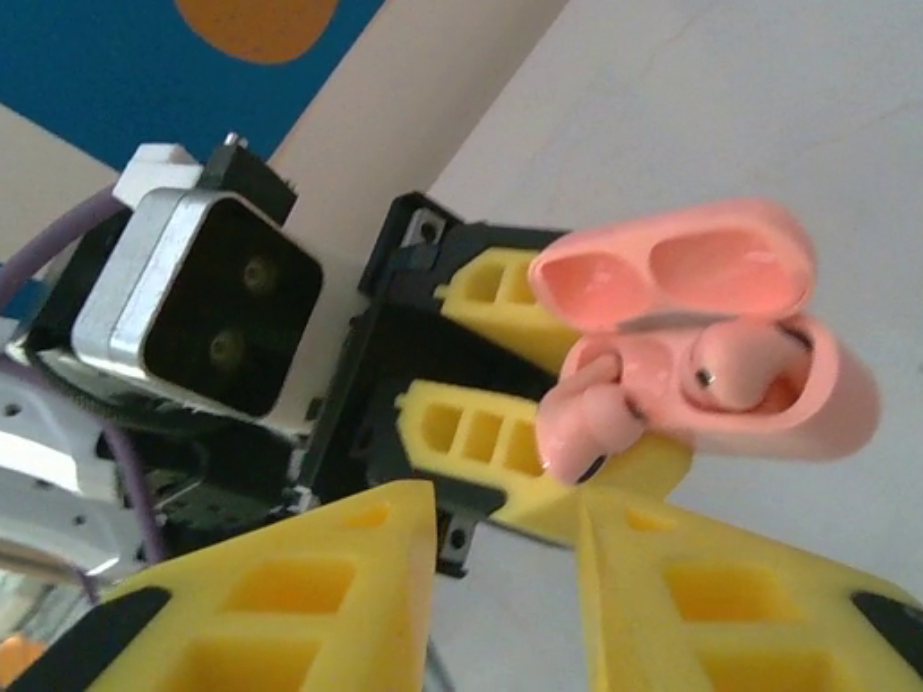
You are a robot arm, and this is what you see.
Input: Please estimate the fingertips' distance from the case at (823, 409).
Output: 5.4 cm
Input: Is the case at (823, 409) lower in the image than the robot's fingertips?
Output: no
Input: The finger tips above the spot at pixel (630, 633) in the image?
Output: yes
